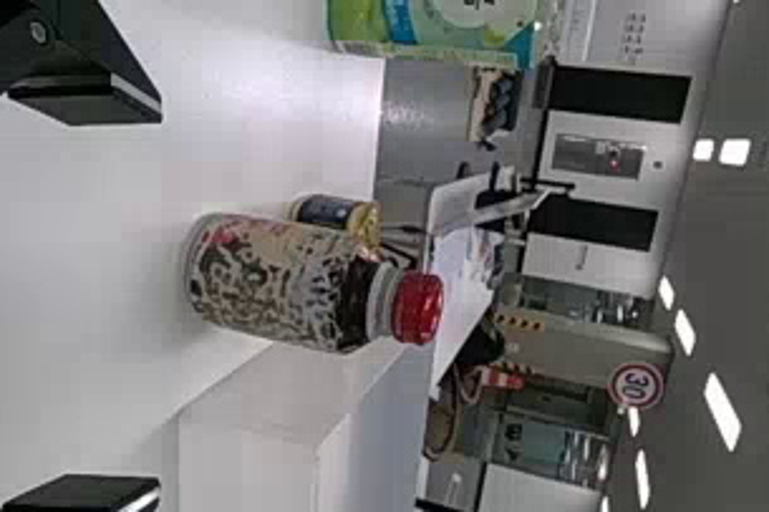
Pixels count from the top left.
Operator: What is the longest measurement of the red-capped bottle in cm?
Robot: ~13.2 cm
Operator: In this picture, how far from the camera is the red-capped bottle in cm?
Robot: ~26.7 cm
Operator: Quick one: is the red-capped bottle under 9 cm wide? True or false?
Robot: True
